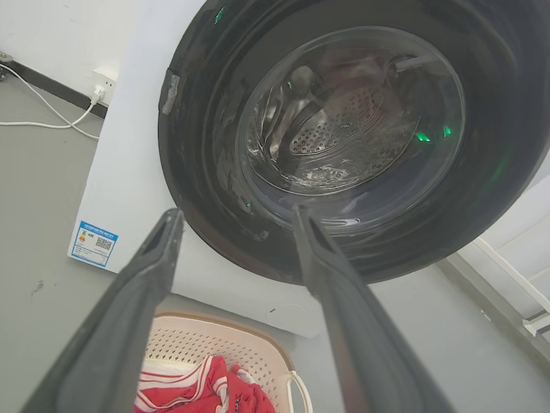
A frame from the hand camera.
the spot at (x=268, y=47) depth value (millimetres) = 309
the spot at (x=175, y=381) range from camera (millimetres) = 494
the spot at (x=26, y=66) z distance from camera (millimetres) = 833
